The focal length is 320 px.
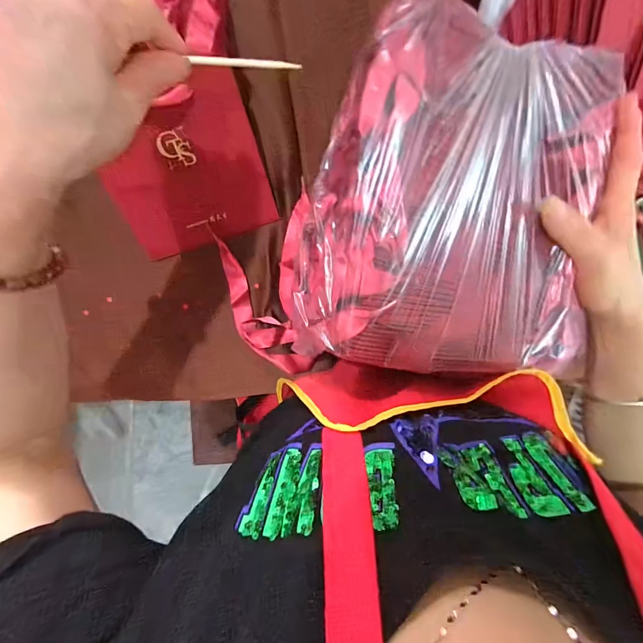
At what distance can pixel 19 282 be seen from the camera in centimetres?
16.4

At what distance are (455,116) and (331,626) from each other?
27.8 cm

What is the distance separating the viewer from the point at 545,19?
298 millimetres

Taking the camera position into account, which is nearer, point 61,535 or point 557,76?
point 61,535

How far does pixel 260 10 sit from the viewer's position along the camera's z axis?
32.4 centimetres

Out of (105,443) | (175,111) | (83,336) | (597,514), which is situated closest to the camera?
(597,514)

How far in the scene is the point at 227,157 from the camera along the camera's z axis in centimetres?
31.2

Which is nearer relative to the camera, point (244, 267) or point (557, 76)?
point (557, 76)

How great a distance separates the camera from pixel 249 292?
357 mm

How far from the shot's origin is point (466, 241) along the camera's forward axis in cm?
22.6

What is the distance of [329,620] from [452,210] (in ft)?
0.763

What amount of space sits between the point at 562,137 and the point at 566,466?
0.688 ft

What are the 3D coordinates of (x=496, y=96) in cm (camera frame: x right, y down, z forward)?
(11.2, -14.4, 20.8)

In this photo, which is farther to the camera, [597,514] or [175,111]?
[175,111]

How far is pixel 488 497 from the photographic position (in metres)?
0.164

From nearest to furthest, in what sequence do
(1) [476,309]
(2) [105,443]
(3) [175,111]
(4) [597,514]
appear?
(4) [597,514], (1) [476,309], (3) [175,111], (2) [105,443]

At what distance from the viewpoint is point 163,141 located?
28.6 centimetres

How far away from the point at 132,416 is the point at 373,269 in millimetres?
928

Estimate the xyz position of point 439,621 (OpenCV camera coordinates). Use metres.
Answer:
(0.048, 0.122, 0.132)

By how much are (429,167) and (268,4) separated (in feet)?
0.906

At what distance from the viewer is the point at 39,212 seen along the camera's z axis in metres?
0.163

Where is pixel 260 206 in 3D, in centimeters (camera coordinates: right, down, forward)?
(-6.5, -12.1, 34.1)

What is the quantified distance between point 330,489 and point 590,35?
42.0 centimetres
